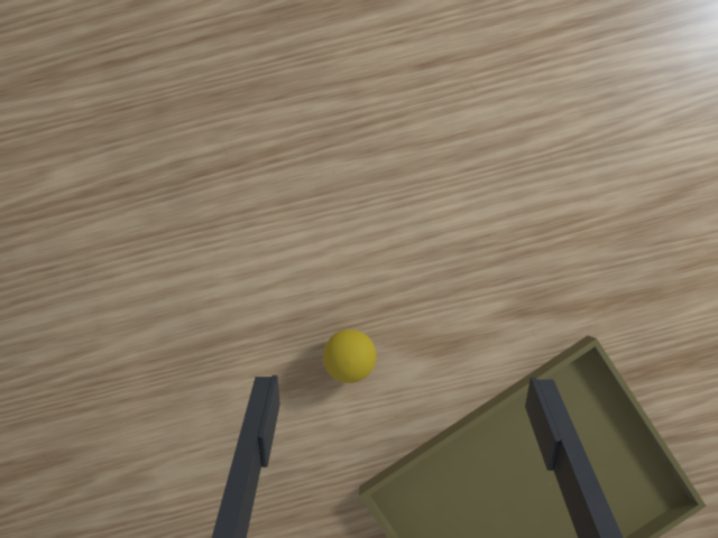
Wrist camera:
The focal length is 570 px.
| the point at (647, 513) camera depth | 0.479 m. |
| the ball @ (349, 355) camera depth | 0.432 m. |
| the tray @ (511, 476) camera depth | 0.477 m. |
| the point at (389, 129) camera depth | 0.469 m. |
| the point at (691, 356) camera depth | 0.478 m. |
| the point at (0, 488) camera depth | 0.476 m. |
